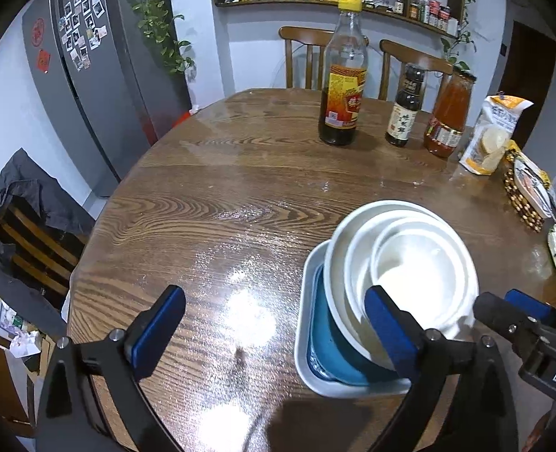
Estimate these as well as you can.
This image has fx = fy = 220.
Input: Distance of the small dark bottle at (404, 106) from the lens?
A) 288 millimetres B) 132 millimetres C) 628 millimetres D) 61 millimetres
Output: A) 288 millimetres
Input: How far is the round wooden table at (222, 190) from where the picture was taken?
A) 488 millimetres B) 816 millimetres C) 175 millimetres D) 292 millimetres
Output: D) 292 millimetres
Input: The orange jar at (448, 117) — depth?
A) 272 millimetres B) 1029 millimetres C) 140 millimetres D) 529 millimetres
Output: A) 272 millimetres
